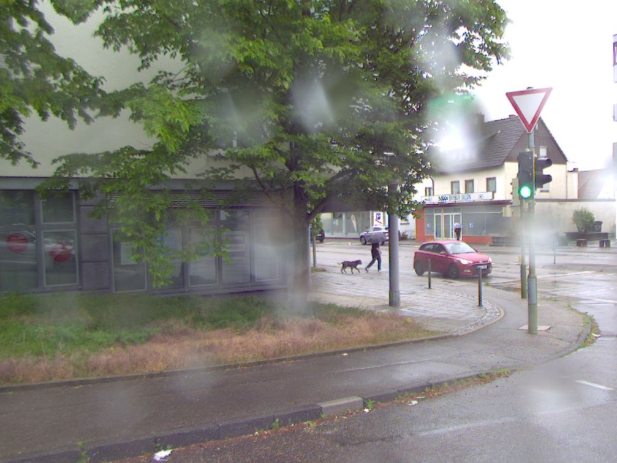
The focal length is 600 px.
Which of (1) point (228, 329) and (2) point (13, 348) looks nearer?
(2) point (13, 348)

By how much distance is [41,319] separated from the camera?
8.15m

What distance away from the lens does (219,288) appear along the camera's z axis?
42.2ft

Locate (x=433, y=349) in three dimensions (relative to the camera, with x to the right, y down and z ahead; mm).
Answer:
(1761, 1579, 8281)

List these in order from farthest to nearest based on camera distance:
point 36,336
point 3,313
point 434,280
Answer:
point 434,280 > point 3,313 > point 36,336

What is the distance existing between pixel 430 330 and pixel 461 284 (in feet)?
32.9

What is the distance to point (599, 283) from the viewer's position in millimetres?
18727

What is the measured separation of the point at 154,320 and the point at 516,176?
20.9 ft

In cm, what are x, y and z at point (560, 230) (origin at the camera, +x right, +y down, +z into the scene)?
(2101, -8, 4836)

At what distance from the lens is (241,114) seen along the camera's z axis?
24.5 ft

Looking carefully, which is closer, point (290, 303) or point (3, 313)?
point (3, 313)

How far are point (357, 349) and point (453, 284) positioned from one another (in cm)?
1179

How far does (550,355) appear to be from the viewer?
27.6ft

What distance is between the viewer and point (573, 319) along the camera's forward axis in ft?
37.8

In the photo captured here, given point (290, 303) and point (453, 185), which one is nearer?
point (290, 303)

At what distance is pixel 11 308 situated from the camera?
30.6ft

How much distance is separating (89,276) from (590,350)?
8.83 metres

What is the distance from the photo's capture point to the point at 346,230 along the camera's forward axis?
66.4 m

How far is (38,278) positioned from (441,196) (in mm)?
44178

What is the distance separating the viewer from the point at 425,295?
16.1 meters

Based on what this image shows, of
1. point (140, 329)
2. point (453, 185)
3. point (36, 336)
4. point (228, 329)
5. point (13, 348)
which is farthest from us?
point (453, 185)

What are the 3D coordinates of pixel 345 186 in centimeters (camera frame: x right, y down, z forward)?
(62, -71, 991)

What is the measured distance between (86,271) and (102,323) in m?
3.71
